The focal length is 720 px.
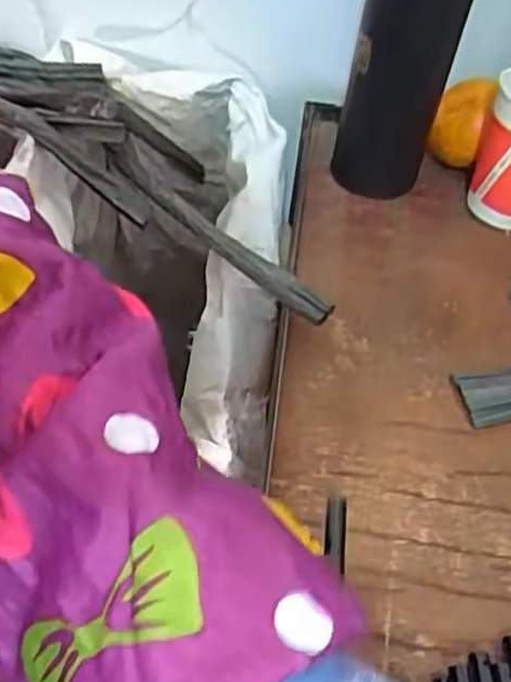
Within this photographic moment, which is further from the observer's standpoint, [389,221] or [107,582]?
[389,221]

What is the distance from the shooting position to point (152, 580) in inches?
7.10

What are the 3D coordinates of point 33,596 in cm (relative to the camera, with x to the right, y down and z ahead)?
(-6.8, 7.8, 21.0)

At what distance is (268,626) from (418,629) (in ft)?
0.579

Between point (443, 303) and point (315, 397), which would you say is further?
point (443, 303)

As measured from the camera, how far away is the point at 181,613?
177mm

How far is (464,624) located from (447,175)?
0.363 metres

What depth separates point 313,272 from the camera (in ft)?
1.638

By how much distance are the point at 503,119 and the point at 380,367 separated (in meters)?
0.203

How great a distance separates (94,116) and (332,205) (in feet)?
0.584

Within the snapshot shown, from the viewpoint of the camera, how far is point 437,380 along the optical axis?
0.437m

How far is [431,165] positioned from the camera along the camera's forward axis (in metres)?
0.574

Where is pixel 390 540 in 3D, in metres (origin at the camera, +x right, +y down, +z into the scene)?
(0.068, 0.101, 0.358)

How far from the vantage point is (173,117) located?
56.8 centimetres

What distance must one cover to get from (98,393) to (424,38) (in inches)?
14.17

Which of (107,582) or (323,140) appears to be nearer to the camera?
(107,582)

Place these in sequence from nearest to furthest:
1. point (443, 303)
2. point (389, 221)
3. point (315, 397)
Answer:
point (315, 397) → point (443, 303) → point (389, 221)

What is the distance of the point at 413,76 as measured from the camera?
505 millimetres

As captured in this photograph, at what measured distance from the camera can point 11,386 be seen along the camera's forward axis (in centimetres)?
22.0

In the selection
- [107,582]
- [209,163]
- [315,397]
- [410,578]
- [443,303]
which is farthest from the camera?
[209,163]

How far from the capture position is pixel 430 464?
0.394 m

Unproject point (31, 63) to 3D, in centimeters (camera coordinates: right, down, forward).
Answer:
(-16.6, -20.1, 55.6)

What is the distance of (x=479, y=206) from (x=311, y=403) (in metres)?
0.225
